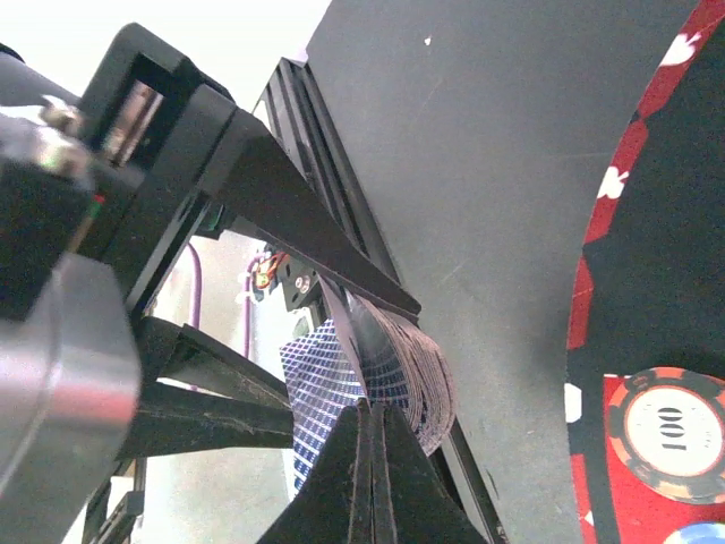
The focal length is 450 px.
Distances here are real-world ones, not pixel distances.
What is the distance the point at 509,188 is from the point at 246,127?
180mm

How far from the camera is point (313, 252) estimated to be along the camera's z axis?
0.375ft

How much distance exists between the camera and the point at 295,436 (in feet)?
0.43

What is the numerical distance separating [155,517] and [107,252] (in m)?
0.60

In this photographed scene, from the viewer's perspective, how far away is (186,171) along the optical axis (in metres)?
0.10

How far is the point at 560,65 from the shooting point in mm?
233

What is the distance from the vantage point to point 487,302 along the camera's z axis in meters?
0.23

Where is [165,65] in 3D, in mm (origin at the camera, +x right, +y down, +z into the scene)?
(-41, -44, 93)

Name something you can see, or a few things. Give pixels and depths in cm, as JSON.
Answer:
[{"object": "chip", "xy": [668, 436], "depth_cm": 14.2}]

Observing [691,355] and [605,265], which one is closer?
[691,355]

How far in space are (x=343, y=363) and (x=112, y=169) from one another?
78mm

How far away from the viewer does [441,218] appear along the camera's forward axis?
280 millimetres

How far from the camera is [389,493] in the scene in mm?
61

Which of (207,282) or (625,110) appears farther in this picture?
(207,282)

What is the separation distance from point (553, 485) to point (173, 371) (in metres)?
0.16

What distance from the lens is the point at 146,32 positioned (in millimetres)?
90

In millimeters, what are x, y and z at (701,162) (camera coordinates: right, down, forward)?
(131, -42, 167)

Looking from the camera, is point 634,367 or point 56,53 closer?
point 634,367
